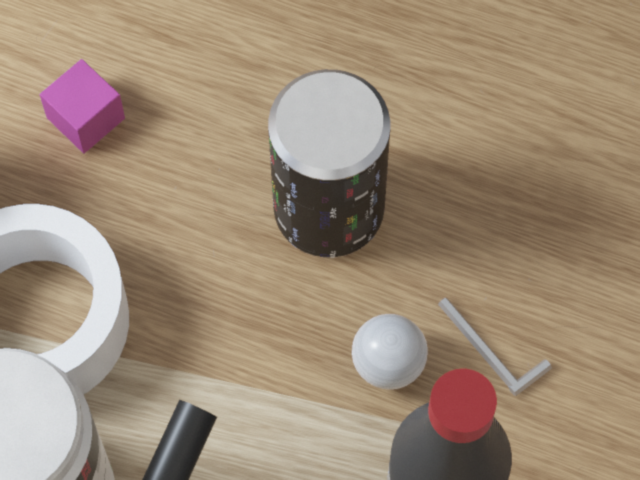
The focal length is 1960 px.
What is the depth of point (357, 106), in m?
1.06
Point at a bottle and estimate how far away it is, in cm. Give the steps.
Pixel: (453, 434)
Opposite edges: (400, 424), (500, 424)
Size in pixels = 500 - 400 = 100 px
True size ≈ 4.9 cm
Depth = focal length * true size / size in pixels = 1960 * 4.9 / 100 = 96.0 cm
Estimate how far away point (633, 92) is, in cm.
119.8
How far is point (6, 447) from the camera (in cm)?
96.1
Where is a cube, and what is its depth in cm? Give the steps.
Pixel: (82, 106)
Opposite edges: (57, 80), (108, 131)
Size in pixels = sqrt((108 - 57)^2 + (131 - 80)^2) = 72 px
True size ≈ 4.4 cm
Depth = focal length * true size / size in pixels = 1960 * 4.4 / 72 = 119.8 cm
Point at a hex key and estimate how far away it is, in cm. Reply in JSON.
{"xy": [490, 355], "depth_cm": 112.9}
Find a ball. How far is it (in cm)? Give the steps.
Pixel: (389, 351)
Opposite edges: (363, 378), (416, 325)
Size in pixels = sqrt((416 - 363)^2 + (378 - 325)^2) = 75 px
True size ≈ 4.2 cm
Depth = focal length * true size / size in pixels = 1960 * 4.2 / 75 = 109.8 cm
